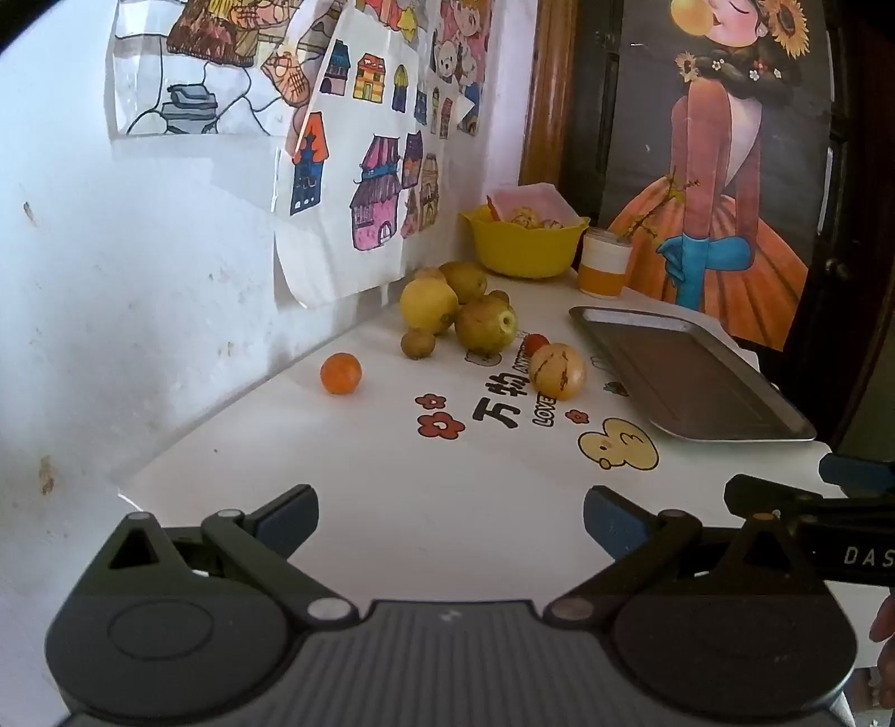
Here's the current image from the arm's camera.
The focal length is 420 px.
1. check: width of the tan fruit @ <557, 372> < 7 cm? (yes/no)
yes
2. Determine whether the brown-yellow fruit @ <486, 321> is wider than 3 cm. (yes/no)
yes
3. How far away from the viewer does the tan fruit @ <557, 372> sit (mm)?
304 mm
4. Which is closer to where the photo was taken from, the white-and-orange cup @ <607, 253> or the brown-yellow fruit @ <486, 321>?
the brown-yellow fruit
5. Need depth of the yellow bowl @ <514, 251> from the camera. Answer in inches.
23.8 in
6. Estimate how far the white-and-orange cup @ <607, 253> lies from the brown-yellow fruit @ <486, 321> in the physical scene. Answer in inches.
14.4 in
